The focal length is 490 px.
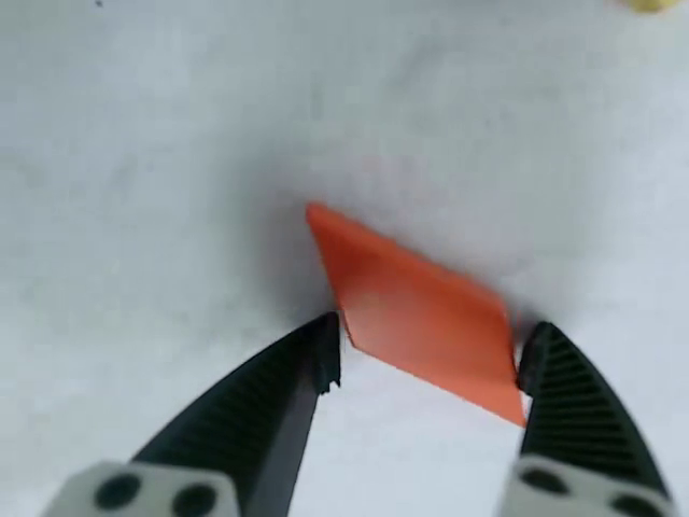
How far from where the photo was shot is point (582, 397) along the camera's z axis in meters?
0.095

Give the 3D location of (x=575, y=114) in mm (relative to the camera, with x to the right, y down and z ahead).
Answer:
(50, -29, 105)

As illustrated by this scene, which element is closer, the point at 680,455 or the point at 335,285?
the point at 335,285

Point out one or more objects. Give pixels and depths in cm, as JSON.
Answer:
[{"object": "orange parallelogram", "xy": [415, 312], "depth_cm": 12.6}]

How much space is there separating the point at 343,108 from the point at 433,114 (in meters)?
0.019

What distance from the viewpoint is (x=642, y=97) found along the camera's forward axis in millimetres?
103

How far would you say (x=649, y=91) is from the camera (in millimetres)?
102

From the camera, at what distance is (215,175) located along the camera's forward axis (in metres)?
0.110

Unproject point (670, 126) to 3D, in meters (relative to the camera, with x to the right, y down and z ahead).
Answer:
(0.072, -0.027, 0.106)

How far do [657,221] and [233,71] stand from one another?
0.337 ft

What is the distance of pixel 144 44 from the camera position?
0.321ft

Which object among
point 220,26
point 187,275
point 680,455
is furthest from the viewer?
point 680,455

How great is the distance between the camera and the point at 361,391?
14.1 cm

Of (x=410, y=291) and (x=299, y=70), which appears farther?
(x=410, y=291)

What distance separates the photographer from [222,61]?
9.9 centimetres

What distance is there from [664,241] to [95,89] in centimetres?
13.4

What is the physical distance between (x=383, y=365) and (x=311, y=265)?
38mm

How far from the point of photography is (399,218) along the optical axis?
0.379 ft
